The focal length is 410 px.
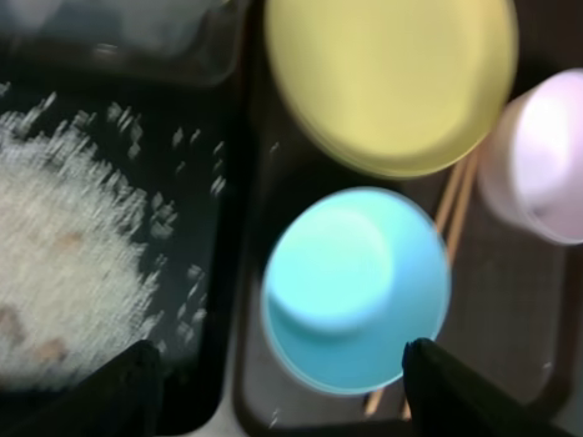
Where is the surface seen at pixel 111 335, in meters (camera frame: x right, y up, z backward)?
(-0.108, -0.070, -0.240)

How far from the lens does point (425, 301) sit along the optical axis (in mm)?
272

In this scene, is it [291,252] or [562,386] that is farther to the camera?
[562,386]

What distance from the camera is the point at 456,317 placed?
0.320m

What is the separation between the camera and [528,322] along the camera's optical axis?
0.344 m

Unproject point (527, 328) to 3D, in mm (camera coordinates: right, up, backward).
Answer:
(198, -93, -344)

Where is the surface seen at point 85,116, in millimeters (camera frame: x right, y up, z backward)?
(-119, 59, -230)

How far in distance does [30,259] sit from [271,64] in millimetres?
186

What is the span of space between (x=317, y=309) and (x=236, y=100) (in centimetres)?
14.9

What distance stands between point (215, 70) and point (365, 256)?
16.0 centimetres

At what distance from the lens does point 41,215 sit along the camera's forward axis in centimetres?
22.4

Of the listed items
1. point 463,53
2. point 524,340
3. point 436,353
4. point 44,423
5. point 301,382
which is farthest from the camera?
point 524,340

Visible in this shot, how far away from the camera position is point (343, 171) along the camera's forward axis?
283mm

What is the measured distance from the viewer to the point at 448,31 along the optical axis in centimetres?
30.4

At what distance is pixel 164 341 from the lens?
0.824 feet

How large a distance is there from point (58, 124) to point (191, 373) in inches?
6.72

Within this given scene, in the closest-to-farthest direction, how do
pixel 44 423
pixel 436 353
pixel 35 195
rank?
pixel 44 423, pixel 436 353, pixel 35 195

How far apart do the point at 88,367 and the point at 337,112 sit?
0.225 metres

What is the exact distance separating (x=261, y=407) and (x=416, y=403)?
8.38 inches

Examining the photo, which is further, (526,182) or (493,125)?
(526,182)

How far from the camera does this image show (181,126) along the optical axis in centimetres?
24.7

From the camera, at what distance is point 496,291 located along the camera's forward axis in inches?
13.04

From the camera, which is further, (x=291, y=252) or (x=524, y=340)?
(x=524, y=340)
